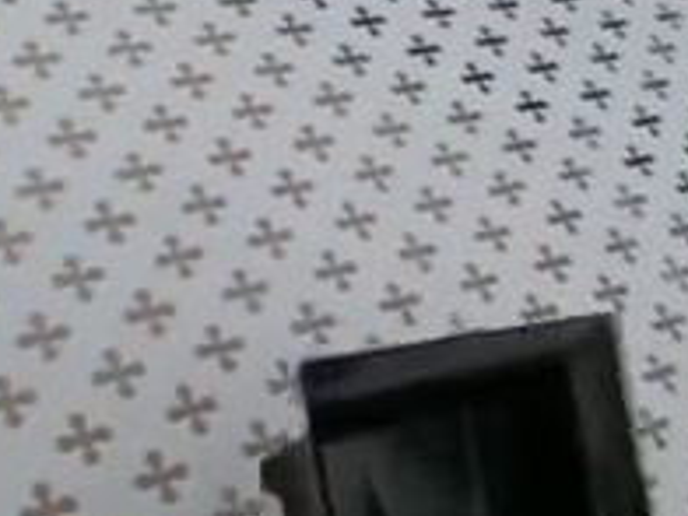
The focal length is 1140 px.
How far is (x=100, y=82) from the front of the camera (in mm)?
180

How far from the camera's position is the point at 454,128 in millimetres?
204

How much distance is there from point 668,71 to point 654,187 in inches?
1.30

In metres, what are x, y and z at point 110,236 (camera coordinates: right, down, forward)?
(-0.034, -0.003, 0.165)

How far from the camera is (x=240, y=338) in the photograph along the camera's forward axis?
16.2cm

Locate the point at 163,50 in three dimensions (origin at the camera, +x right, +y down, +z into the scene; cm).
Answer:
(-3.0, -3.4, 18.8)

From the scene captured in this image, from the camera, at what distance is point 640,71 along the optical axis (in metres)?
0.232

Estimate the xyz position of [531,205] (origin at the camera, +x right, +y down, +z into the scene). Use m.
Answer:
(0.031, -0.009, 0.200)

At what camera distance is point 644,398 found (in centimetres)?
18.4

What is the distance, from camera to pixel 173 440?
0.149 meters

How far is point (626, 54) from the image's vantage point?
23.3 cm

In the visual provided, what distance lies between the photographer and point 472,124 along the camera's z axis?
206mm

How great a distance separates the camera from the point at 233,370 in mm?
159
